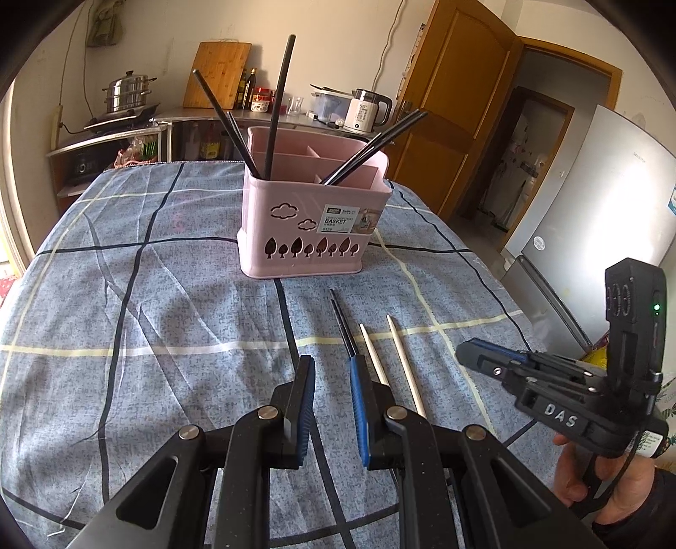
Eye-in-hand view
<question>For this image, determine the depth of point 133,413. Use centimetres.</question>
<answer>Close to 13.2cm.</answer>
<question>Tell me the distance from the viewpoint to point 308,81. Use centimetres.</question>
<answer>Point 308,81 sits about 115.1cm away.</answer>
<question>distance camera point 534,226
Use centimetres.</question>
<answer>I'd say 205.9cm.</answer>
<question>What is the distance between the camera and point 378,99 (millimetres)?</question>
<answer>991mm or so.</answer>
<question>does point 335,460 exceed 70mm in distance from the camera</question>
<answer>yes</answer>
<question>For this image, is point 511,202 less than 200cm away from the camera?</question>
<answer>no</answer>
